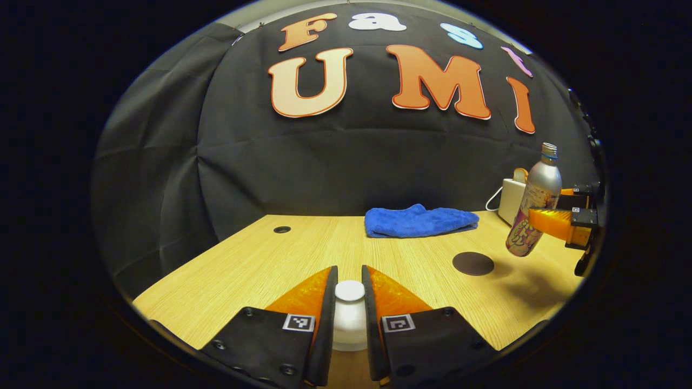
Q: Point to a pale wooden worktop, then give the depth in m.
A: [259, 265], 0.31 m
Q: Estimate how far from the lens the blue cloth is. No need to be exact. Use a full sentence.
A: Judging by eye, the blue cloth is 0.44 m from the camera.
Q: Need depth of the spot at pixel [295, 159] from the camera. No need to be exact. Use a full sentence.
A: Seen from the camera, the spot at pixel [295, 159] lies at a depth of 0.57 m.
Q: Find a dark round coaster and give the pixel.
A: [473, 263]
